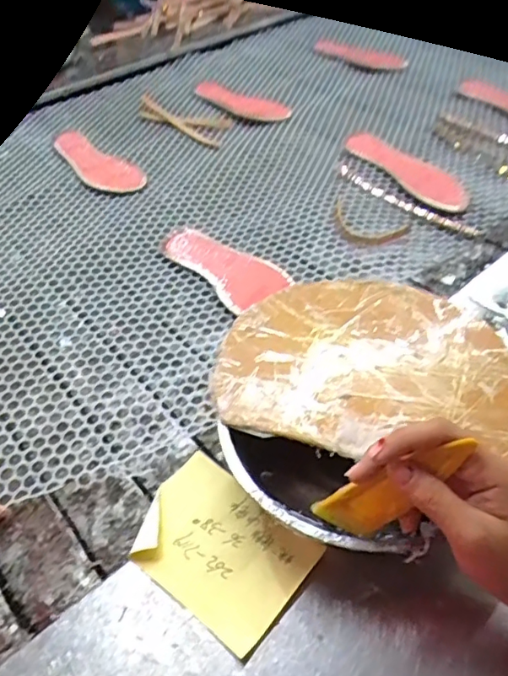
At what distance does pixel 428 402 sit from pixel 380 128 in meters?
0.676

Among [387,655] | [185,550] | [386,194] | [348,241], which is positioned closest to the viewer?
[387,655]

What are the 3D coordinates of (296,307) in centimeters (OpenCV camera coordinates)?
(3.9, -2.8, 49.3)

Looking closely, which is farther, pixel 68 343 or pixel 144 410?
pixel 68 343

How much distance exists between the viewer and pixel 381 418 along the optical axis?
403mm

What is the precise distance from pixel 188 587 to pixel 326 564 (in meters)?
0.102

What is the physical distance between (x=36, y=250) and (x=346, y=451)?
1.711 feet

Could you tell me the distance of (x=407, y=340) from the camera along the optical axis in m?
0.457

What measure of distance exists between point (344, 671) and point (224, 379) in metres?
0.221

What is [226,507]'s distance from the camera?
0.430 m

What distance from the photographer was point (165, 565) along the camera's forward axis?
1.317 feet

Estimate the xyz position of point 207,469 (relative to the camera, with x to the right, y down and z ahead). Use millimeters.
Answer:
(-40, 113, 459)

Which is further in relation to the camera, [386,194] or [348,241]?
[386,194]

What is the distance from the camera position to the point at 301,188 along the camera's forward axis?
0.773 metres

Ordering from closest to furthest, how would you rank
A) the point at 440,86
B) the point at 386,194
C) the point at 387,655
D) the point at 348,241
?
1. the point at 387,655
2. the point at 348,241
3. the point at 386,194
4. the point at 440,86

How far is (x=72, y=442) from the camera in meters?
0.518

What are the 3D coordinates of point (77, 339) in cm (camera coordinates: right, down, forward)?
(-20.1, 0.1, 61.0)

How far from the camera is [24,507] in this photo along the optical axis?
480mm

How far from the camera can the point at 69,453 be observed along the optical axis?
509 millimetres

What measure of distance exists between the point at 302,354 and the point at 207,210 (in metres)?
0.387

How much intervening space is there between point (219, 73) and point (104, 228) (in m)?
0.503

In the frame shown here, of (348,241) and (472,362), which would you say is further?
(348,241)

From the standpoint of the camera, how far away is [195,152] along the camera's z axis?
868mm
